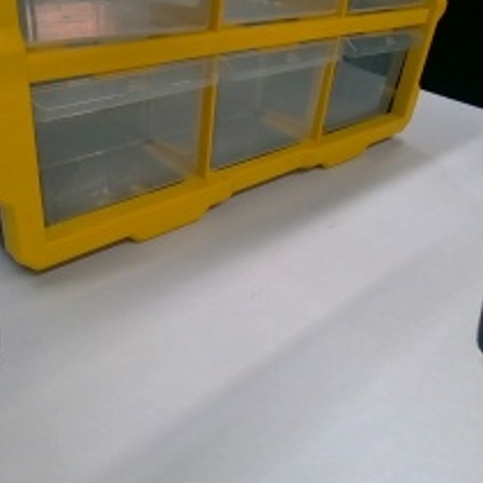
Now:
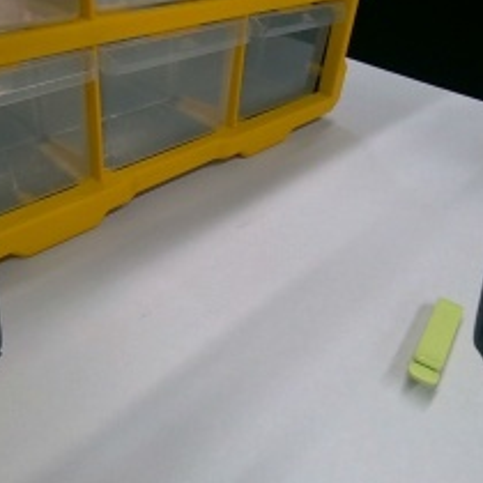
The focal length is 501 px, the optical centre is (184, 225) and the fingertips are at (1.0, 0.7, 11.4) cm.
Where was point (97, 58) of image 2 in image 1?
[217, 65]
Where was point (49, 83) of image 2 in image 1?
[181, 84]
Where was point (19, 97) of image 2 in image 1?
[157, 94]
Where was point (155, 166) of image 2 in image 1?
[250, 169]
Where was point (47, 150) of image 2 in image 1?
[152, 151]
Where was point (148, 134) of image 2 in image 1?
[241, 141]
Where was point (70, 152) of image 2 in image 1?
[176, 152]
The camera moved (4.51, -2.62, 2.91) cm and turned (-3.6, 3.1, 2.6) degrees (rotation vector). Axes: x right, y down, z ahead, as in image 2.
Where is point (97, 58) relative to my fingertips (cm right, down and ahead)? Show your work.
In image 1: (217, 65)
Lens distortion: small
Without the rotation = (217, 65) rotated by (3.6, -3.1, -2.6) degrees = (182, 29)
Shift in x = 182 − 97 = 85 px
Pixels from centre = 182 − 184 = -2 px
Depth = (focal length × move right − pixels from centre × move ahead) ÷ shift = (501 × 4.51 − (-2) × 2.91) ÷ 85 = (2259.51 − (-5.82)) ÷ 85 = 2265.33 ÷ 85 = 26.7 cm
Right of the camera = (x − centre x) × depth ÷ focal length = (97 − 184) × 26.7 ÷ 501 = -4.6 cm
Down from the camera = (y − centre y) × depth ÷ focal length = (58 − 225) × 26.7 ÷ 501 = -8.9 cm
Offset = (right, down, depth) − fingertips = (-4.6, -8.9, 26.7) − (1.0, 0.7, 11.4) = (-5.6, -9.6, 15.3) cm
Between the fingers? no
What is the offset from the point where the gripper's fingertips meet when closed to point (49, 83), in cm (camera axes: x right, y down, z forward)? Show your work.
In image 1: (181, 84)
Lens distortion: small
Without the rotation = (181, 84) rotated by (3.6, -3.1, -2.6) degrees = (146, 50)
Shift in x = 146 − 49 = 97 px
Pixels from centre = 146 − 184 = -38 px
Depth = (focal length × move right − pixels from centre × move ahead) ÷ shift = (501 × 4.51 − (-38) × 2.91) ÷ 97 = (2259.51 − (-110.58)) ÷ 97 = 2370.09 ÷ 97 = 24.4 cm
Right of the camera = (x − centre x) × depth ÷ focal length = (49 − 184) × 24.4 ÷ 501 = -6.6 cm
Down from the camera = (y − centre y) × depth ÷ focal length = (83 − 225) × 24.4 ÷ 501 = -6.9 cm
Offset = (right, down, depth) − fingertips = (-6.6, -6.9, 24.4) − (1.0, 0.7, 11.4) = (-7.6, -7.6, 13.0) cm
Between the fingers? no
